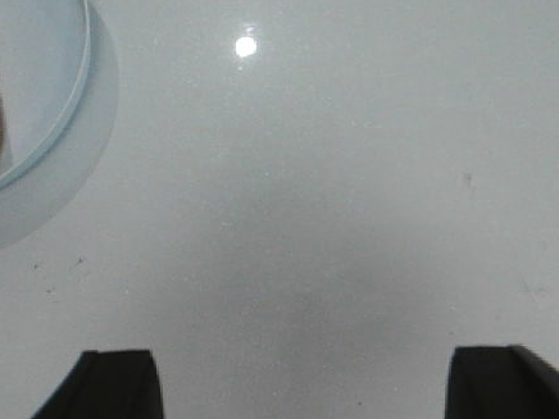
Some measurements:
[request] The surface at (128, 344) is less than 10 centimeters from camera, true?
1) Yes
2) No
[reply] 2) No
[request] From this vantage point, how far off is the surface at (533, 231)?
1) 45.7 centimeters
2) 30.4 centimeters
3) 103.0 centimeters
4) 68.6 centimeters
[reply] 2) 30.4 centimeters
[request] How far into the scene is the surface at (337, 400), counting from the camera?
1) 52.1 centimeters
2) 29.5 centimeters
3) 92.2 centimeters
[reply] 2) 29.5 centimeters
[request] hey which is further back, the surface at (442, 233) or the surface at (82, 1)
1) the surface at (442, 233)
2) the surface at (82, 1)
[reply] 2) the surface at (82, 1)
